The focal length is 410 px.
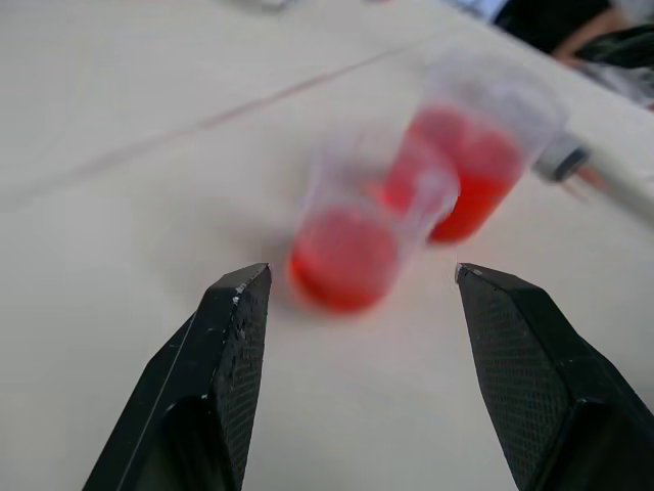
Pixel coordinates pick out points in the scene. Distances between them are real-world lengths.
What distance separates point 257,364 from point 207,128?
10.43 inches

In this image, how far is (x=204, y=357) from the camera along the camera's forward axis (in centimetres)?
6.3

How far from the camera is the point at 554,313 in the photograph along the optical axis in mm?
70

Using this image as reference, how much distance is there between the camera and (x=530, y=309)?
2.79 inches

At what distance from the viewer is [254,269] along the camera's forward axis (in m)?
0.09

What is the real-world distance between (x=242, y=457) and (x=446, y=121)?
22.3cm

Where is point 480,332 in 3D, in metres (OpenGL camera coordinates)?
(0.035, -0.020, -0.091)

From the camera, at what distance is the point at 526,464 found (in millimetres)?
67

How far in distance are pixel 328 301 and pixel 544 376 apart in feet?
0.53

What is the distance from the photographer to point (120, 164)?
261 millimetres

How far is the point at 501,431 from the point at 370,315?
15.0cm

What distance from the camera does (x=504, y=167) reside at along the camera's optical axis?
247 millimetres

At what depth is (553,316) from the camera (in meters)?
0.07

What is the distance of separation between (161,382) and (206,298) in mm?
18

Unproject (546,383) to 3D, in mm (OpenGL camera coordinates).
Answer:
(34, -21, -63)

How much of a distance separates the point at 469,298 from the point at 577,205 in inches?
13.73

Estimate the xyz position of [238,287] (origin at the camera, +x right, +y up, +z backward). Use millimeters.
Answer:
(-17, -8, -77)

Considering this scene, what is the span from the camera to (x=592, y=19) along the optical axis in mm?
1032
